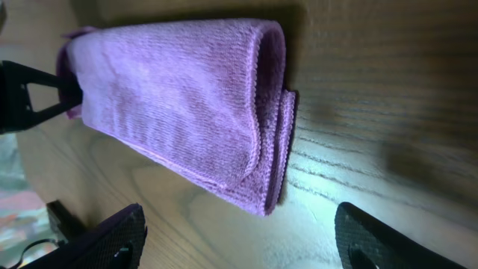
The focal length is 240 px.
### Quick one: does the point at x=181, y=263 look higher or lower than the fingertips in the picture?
Lower

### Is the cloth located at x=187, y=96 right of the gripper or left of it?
Left

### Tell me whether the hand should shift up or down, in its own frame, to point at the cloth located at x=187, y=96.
Up

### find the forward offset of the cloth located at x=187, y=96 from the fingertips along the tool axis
7.9 centimetres

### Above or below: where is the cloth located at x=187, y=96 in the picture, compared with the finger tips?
Above

